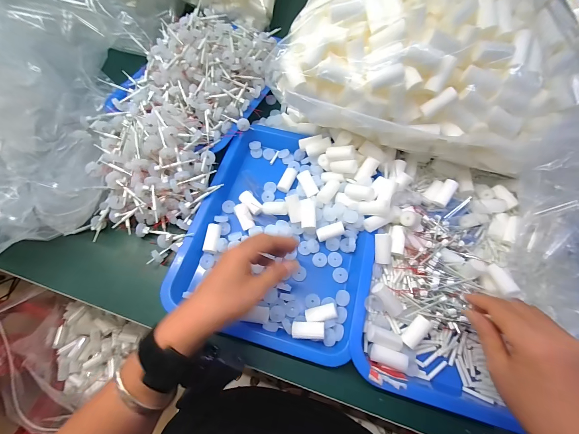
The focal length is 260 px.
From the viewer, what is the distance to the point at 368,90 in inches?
12.10

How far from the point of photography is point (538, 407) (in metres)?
0.206

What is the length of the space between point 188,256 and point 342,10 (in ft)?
1.193

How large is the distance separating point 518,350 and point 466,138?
0.252 meters

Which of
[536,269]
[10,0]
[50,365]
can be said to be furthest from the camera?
[50,365]

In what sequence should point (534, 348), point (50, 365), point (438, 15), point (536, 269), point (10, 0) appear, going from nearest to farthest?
1. point (534, 348)
2. point (438, 15)
3. point (536, 269)
4. point (10, 0)
5. point (50, 365)

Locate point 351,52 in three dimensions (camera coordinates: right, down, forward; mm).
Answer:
(74, -198, 308)

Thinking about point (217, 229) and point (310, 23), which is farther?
point (217, 229)

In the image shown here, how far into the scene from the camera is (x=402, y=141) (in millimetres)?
374

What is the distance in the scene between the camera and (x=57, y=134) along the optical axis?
406 millimetres

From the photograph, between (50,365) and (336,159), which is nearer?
(336,159)

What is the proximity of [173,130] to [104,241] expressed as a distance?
0.656ft

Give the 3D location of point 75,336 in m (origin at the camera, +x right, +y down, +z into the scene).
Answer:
(-0.536, 0.298, 0.642)

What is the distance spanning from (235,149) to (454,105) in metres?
0.319

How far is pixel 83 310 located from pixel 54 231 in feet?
1.243

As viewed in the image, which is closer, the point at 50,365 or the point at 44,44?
the point at 44,44

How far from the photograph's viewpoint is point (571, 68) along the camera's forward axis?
0.308 meters

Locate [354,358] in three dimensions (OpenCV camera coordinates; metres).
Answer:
(0.077, 0.168, 0.303)

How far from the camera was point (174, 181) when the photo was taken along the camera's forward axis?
0.369 metres

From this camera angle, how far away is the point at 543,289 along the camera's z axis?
0.328 metres

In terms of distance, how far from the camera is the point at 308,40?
310mm

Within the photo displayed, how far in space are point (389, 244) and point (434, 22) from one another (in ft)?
0.881

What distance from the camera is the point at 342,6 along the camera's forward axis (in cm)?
29.8
